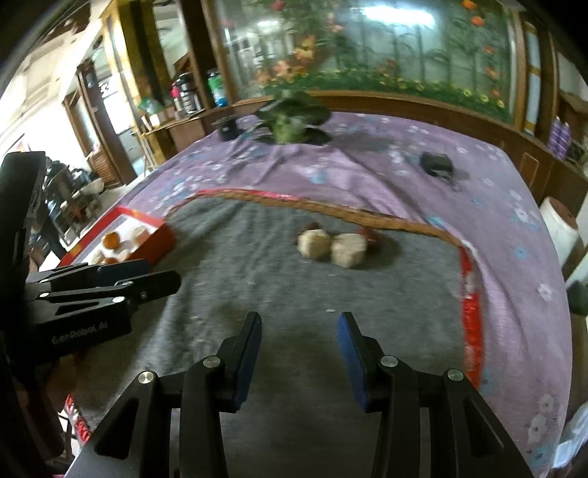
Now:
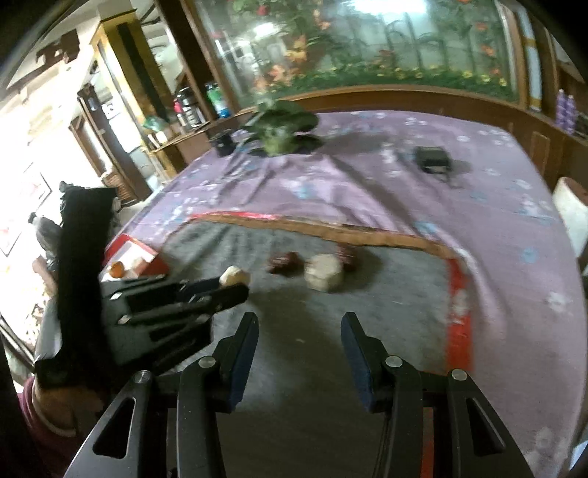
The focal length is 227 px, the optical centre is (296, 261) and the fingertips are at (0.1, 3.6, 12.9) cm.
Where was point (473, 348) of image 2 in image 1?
[481, 321]
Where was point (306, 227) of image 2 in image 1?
[327, 208]
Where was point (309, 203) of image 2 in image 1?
[325, 189]
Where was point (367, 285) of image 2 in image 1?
[389, 263]
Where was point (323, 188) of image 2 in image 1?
[338, 176]
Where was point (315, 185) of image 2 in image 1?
[330, 173]
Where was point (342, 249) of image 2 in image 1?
[364, 231]
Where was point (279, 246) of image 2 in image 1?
[301, 224]
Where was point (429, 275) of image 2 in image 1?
[443, 258]
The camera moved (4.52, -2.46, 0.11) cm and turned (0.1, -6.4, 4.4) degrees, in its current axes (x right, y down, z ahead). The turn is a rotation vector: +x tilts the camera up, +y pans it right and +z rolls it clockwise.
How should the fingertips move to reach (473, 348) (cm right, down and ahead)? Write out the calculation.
Match in image 1: (481, 321)
Lens distortion: too large to triangulate
Depth ≈ 11.5 cm
Right of the camera ≈ 12.5 cm
Down from the camera ≈ 6.1 cm
Offset = (right, down, depth) - fingertips = (12.5, 6.1, 11.5) - (0.1, 3.6, 12.9) = (12.4, 2.5, -1.4) cm
Would closing now pinch that exact spot? no
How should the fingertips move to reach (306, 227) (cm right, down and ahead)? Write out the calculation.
Match in image 1: (327, 208)
Lens distortion: small
Without the rotation = (327, 208) rotated by (-0.1, 6.4, -4.4) degrees = (349, 204)
Shift in x = 349 - 306 = 43 px
Pixels from centre = 349 - 296 = 53 px
Depth = (focal length × move right - pixels from centre × move ahead) / shift = (227 × 4.52 - 53 × 0.11) / 43 = (1026.04 - 5.83) / 43 = 1020.21 / 43 = 23.7 cm
Right of the camera = (x - centre x) × depth / focal length = (306 - 296) × 23.7 / 227 = 1.0 cm
Down from the camera = (y - centre y) × depth / focal length = (227 - 261) × 23.7 / 227 = -3.5 cm
Offset = (right, down, depth) - fingertips = (1.0, -3.5, 23.7) - (0.1, 3.6, 12.9) = (0.9, -7.1, 10.8) cm
Would closing now pinch that exact spot? no
